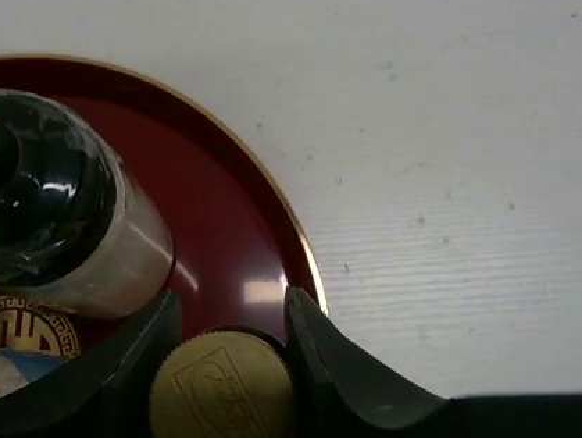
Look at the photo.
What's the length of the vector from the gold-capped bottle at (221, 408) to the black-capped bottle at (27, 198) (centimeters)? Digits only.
8.9
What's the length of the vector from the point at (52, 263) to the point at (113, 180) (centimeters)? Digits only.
3.3
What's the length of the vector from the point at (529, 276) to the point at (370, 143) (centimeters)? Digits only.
10.0
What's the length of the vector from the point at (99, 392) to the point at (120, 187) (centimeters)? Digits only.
11.1
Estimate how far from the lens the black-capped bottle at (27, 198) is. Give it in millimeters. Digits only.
147
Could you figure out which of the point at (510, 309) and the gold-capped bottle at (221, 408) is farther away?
point at (510, 309)
